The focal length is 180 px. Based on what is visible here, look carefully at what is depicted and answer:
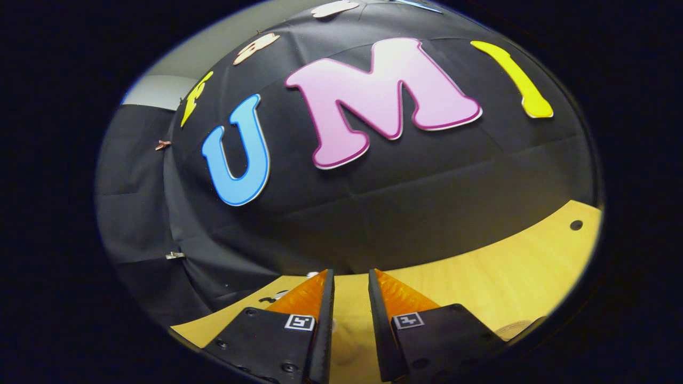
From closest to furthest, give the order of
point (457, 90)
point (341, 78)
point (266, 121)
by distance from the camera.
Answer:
point (457, 90), point (341, 78), point (266, 121)

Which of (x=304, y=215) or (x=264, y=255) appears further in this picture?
(x=264, y=255)

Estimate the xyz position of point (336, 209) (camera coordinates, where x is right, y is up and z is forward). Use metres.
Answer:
(-0.013, -0.033, 0.380)

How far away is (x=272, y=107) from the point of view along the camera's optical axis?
356mm

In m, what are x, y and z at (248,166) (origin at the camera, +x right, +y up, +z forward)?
(-0.255, 0.094, 0.410)

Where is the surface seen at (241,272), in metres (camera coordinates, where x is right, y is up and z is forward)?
(-0.407, -0.348, 0.546)

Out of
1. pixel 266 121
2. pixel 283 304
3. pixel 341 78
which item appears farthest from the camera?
pixel 266 121

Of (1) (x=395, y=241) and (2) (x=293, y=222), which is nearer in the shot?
(1) (x=395, y=241)

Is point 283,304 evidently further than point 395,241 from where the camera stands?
No

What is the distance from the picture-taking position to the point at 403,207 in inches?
13.13

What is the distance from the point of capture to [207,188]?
496 millimetres

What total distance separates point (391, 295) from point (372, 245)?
29.6 cm

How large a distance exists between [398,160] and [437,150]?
8.1 centimetres

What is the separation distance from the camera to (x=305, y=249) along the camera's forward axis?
0.449m

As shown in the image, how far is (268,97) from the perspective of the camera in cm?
35.3

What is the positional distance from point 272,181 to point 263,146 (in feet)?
0.347

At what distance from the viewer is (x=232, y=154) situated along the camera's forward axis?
16.61 inches

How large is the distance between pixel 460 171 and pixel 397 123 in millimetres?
161

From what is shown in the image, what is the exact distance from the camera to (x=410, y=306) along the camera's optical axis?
3.08 inches

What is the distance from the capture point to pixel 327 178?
36.2cm

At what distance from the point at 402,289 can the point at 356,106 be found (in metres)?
0.341

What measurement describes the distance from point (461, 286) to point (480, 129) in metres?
0.340

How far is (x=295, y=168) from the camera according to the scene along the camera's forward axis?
0.379m
